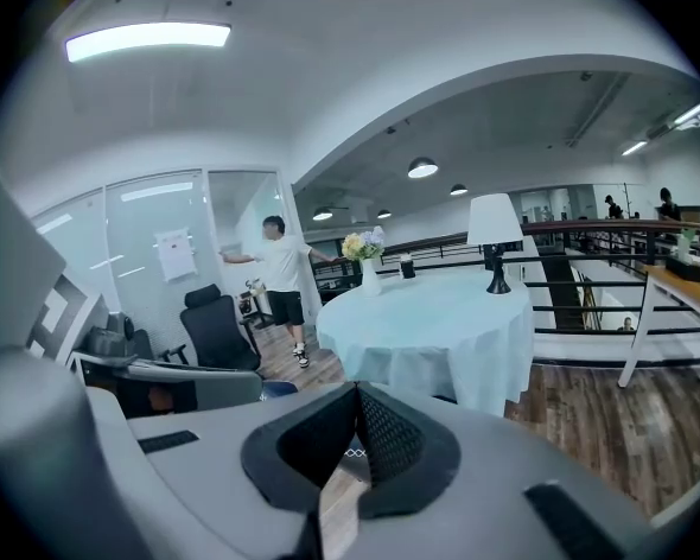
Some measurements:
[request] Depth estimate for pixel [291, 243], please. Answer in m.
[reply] It's 1.984m away.
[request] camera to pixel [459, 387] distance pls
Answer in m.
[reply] Roughly 0.381m from the viewpoint.
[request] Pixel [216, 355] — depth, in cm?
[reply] It's 125.6cm away.
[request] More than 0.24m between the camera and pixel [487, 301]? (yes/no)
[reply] yes
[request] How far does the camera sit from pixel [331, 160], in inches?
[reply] 73.9in.
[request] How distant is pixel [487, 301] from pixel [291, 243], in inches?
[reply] It comes to 75.3in.
